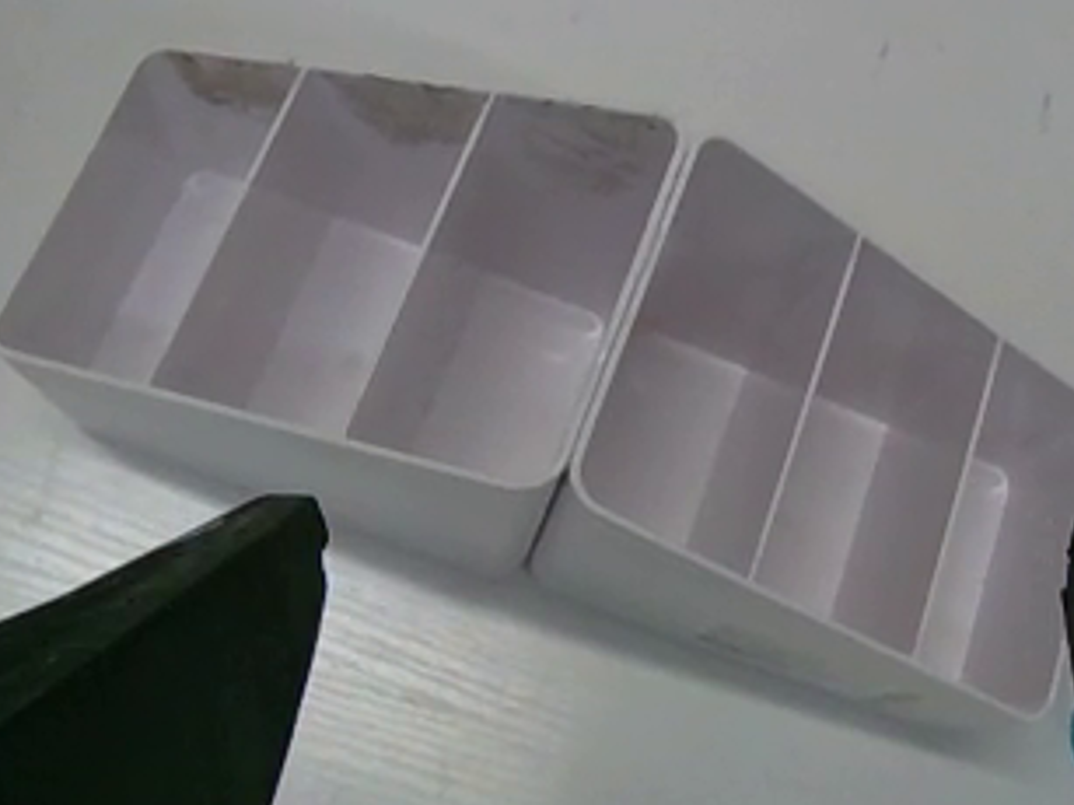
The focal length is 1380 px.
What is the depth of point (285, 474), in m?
0.36
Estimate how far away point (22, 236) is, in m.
0.41
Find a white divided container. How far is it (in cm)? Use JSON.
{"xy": [327, 285], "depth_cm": 41.9}
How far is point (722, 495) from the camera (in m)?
0.43
